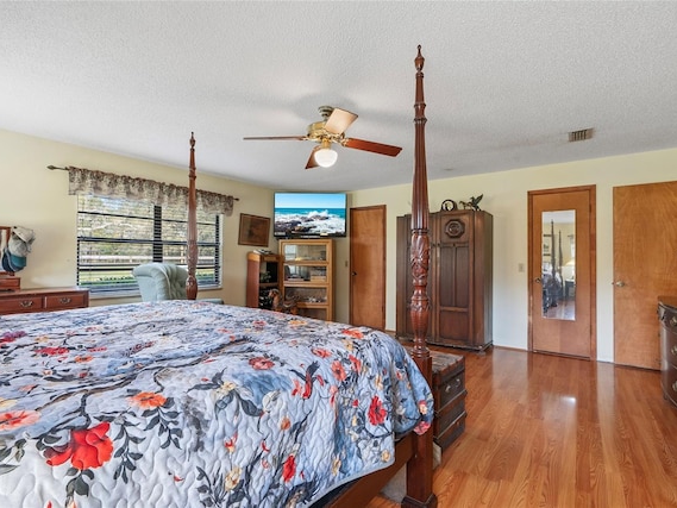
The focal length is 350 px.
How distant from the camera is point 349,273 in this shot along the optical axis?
563 centimetres

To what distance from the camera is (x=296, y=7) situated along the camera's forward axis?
1.56m

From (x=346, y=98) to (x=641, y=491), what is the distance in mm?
2724

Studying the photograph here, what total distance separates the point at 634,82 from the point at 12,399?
3209 mm

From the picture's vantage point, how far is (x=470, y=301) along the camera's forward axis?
4.06m

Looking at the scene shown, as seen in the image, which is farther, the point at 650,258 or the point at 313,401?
the point at 650,258

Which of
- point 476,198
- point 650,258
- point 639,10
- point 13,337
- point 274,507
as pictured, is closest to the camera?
point 274,507

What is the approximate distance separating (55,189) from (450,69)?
144 inches

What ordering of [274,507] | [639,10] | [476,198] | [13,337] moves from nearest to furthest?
[274,507]
[13,337]
[639,10]
[476,198]

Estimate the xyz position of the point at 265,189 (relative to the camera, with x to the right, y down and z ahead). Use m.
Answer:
(-1.13, -1.00, 5.40)

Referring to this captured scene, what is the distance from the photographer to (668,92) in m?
2.25

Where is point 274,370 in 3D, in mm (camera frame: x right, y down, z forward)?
(-186, 337, 1000)

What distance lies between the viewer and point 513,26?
5.47ft

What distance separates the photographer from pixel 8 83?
222cm

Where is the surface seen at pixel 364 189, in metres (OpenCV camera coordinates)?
(0.42, -1.02, 5.50)

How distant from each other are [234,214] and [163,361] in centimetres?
411

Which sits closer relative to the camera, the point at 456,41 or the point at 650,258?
the point at 456,41

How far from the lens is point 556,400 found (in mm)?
2711

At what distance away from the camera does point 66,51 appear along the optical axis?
6.18ft

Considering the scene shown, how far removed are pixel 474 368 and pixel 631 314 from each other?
1.70 m

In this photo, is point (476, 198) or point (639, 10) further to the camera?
point (476, 198)

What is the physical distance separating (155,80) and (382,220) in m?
3.69

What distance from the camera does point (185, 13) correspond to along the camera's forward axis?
1607 mm
